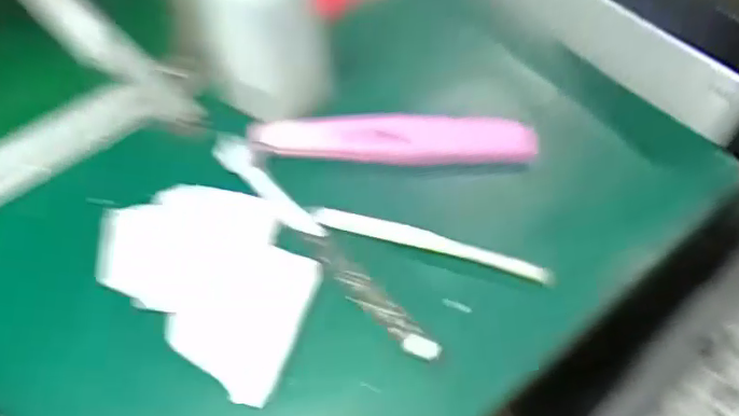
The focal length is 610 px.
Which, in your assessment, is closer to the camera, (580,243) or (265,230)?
(265,230)

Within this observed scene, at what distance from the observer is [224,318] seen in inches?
13.30

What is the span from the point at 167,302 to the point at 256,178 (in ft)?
0.318

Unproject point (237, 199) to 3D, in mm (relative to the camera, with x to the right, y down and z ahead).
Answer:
(-82, -5, 377)

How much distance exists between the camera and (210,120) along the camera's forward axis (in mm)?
409

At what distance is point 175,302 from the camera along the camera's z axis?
34.1 centimetres

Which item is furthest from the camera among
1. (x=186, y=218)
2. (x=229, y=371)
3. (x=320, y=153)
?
(x=320, y=153)

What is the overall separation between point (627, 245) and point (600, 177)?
53mm

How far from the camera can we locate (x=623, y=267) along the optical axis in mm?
437

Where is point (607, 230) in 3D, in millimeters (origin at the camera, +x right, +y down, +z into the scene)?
(174, 16, 446)

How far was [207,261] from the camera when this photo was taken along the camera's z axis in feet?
1.151

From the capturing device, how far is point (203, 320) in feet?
1.103

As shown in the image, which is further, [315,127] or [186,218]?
[315,127]

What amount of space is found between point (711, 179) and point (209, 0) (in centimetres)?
34.5

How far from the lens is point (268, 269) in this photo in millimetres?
351

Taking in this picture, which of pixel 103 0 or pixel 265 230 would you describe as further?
pixel 103 0

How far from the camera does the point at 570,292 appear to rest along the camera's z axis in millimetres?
462

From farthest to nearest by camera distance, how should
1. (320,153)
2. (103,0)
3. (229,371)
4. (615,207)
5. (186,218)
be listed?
(103,0)
(615,207)
(320,153)
(186,218)
(229,371)

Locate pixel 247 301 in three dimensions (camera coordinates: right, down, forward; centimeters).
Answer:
(-6.9, 5.2, 34.3)

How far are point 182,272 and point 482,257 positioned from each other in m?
0.174

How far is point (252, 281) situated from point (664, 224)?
0.279 meters

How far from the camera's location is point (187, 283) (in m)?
0.344

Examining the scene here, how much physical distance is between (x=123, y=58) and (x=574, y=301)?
38.0 centimetres
